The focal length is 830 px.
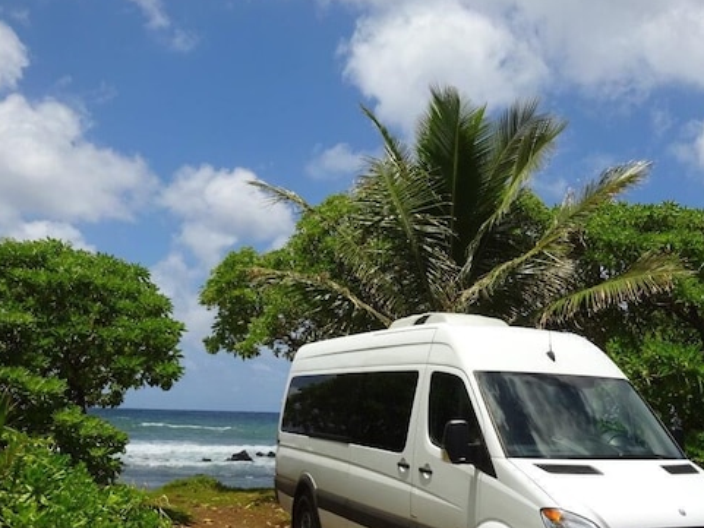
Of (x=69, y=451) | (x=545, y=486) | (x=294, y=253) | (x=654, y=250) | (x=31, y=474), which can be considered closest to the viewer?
(x=545, y=486)

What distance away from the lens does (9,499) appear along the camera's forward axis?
708 centimetres

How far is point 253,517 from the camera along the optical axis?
12298 mm

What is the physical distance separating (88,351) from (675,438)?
701 centimetres

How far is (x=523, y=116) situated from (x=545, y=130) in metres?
0.47

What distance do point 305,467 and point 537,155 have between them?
7.13 metres

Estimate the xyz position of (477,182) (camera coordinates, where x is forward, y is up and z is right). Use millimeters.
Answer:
(14165, 1400, 2158)

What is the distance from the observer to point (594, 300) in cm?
1197

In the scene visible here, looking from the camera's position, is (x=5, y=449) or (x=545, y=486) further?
(x=5, y=449)

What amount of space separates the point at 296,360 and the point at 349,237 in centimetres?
402

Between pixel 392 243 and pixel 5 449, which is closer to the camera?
pixel 5 449

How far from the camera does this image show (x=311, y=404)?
9.95m

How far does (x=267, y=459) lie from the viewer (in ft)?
166

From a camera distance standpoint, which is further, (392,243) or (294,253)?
(294,253)

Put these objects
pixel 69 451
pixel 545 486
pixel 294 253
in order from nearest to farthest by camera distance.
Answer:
pixel 545 486
pixel 69 451
pixel 294 253

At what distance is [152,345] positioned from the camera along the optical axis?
1089cm

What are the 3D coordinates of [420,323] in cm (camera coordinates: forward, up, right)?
(835, -61, 70)

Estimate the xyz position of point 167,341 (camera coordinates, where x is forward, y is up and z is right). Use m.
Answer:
(10.92, -1.02, -2.40)

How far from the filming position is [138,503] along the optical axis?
27.4 ft

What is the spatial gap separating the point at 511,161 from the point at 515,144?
12.0 inches

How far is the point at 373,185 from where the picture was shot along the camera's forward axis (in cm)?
1409

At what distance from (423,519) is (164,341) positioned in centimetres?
527

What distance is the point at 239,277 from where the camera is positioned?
19342mm
